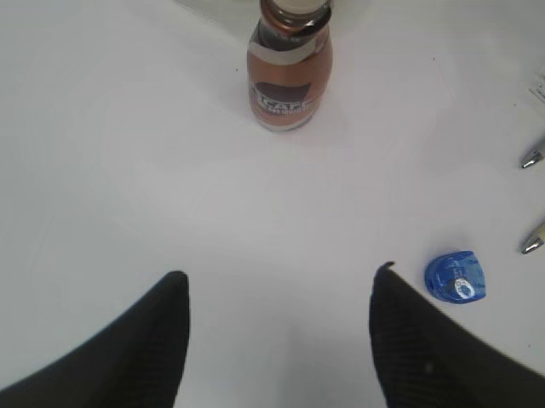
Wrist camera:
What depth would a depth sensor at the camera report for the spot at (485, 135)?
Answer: 35.0 cm.
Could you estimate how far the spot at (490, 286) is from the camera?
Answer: 33.1 cm.
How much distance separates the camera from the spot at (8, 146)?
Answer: 33.9 cm.
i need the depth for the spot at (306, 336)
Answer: 32.1 cm.
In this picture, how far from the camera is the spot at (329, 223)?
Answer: 33.5 cm.
